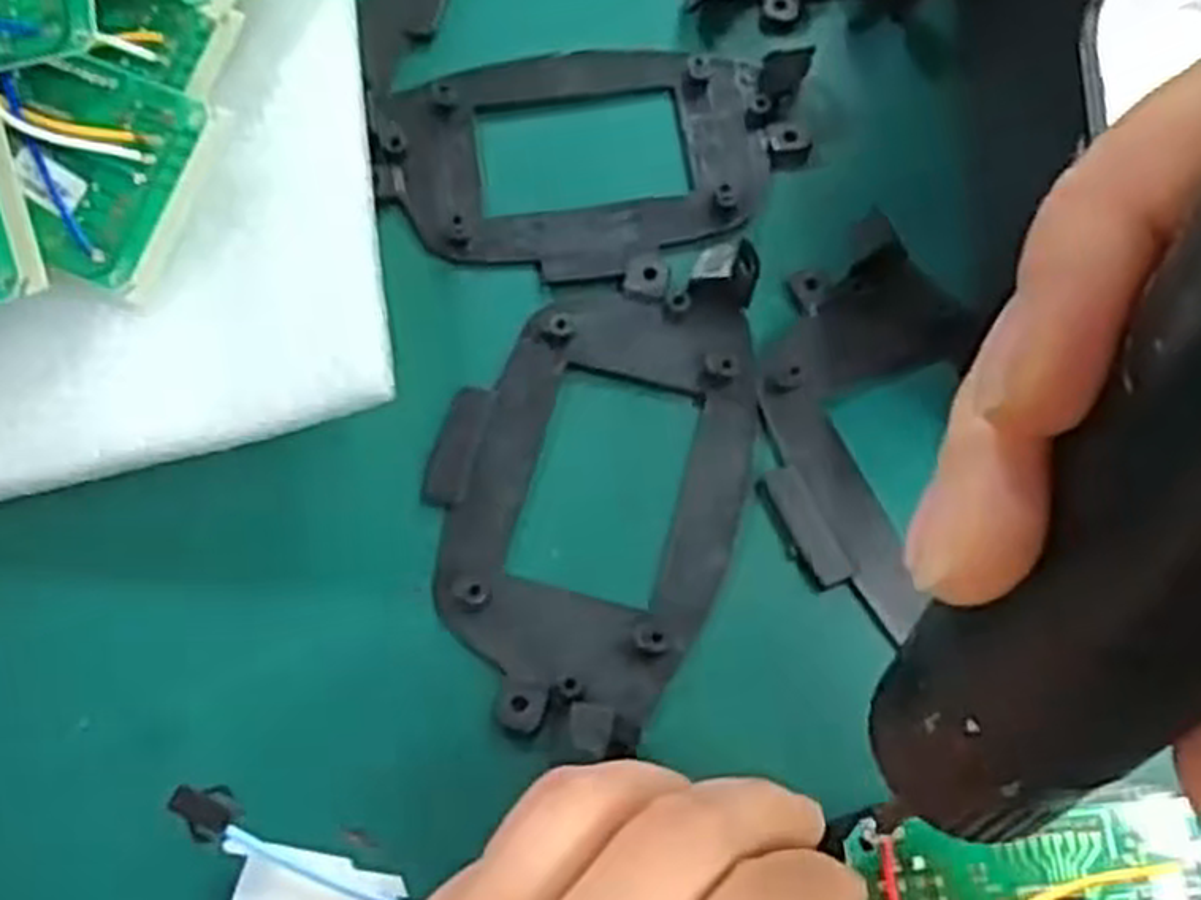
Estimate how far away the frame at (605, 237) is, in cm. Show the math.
Edges: (372, 154), (809, 148)
Real size ≈ 11.3 cm
Apparent size = √((809 − 372)² + (154 − 148)²) = 437 px
Focal length ≈ 1190 px
Depth = focal length × real size ÷ apparent size = 1190 × 11.3 ÷ 437 = 30.8 cm
